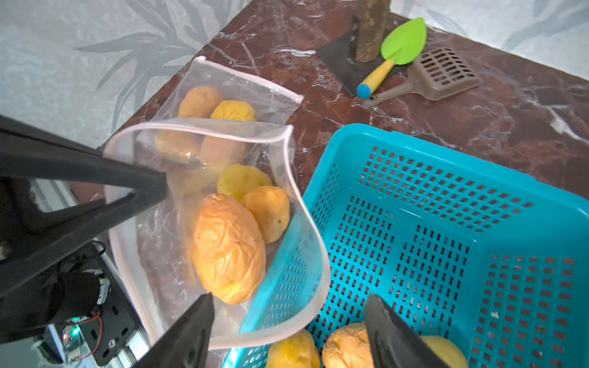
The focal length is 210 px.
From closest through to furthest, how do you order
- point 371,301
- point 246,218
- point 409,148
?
point 371,301 < point 246,218 < point 409,148

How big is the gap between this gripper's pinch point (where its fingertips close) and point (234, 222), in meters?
0.073

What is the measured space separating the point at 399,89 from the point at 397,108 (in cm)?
3.4

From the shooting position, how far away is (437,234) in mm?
293

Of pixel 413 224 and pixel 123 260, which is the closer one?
pixel 123 260

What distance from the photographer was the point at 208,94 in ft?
1.255

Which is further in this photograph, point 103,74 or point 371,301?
point 103,74

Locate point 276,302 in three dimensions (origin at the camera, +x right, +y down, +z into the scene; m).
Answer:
(-0.012, 0.116, 0.222)

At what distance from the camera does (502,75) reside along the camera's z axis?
0.362 meters

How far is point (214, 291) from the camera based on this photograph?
0.511ft

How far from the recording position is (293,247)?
22.0cm

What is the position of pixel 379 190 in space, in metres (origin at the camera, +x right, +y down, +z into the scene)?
(0.138, 0.007, 0.310)

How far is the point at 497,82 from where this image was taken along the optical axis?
1.179 ft

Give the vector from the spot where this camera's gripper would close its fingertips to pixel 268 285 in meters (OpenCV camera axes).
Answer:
(-0.020, 0.043, 0.112)

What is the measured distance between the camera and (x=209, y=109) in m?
0.381

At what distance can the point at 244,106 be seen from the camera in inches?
14.42

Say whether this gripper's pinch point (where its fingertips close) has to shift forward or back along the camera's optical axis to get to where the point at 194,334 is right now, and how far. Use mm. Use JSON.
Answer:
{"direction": "back", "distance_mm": 18}

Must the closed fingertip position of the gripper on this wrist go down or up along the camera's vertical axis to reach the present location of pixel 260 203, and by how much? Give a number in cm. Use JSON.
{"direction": "up", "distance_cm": 3.4}

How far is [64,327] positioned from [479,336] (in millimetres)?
586

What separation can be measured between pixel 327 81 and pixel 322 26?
152 mm

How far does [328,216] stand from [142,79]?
546 millimetres

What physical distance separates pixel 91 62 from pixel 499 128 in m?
0.767

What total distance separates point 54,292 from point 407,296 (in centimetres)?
47.8

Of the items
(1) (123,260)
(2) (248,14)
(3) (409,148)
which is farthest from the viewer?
(2) (248,14)

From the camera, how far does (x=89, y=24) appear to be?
0.394 metres

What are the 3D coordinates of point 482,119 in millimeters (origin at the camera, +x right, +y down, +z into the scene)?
(322, -103, 342)
